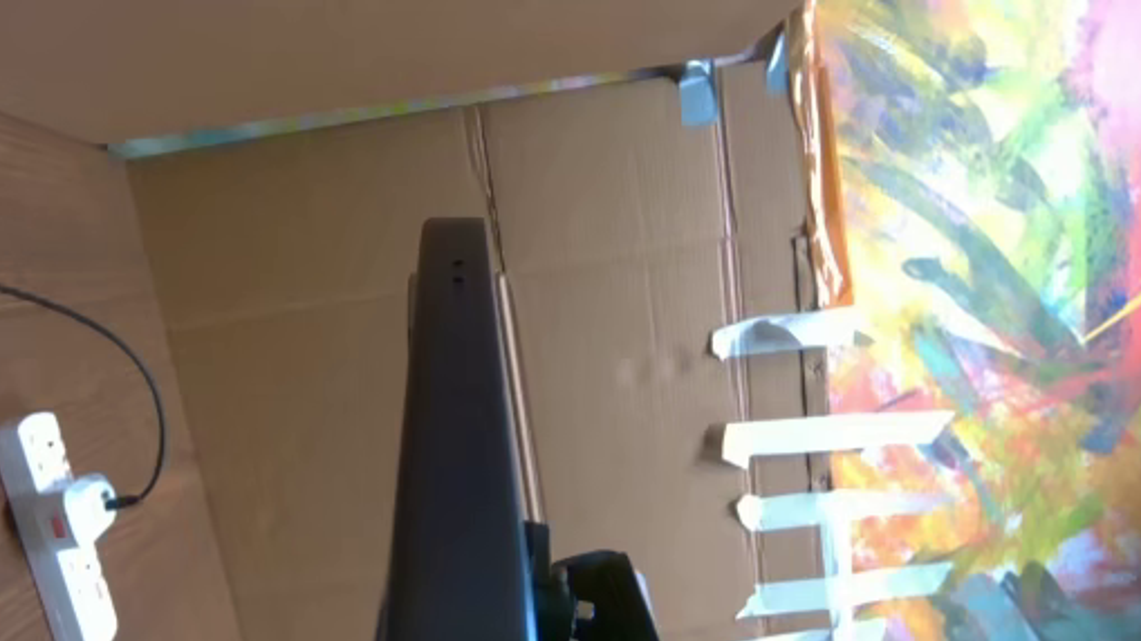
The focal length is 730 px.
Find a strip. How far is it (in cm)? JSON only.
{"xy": [837, 433], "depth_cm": 100.4}
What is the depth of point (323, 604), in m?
1.02
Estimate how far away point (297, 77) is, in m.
0.71
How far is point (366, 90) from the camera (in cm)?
79.8
